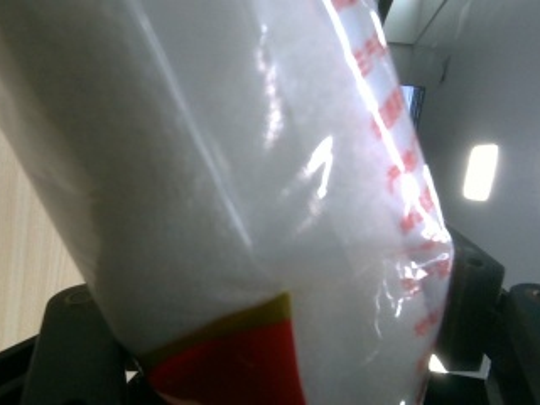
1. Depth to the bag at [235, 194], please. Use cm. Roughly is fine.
Estimated at 6 cm.
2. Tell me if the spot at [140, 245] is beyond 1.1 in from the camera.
yes
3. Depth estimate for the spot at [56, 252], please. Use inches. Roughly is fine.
10 in.
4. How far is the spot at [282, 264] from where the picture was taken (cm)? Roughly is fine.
Maybe 6 cm.
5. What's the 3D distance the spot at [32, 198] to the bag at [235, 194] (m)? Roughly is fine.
It's about 0.22 m.
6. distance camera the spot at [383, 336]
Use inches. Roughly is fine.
3 in.
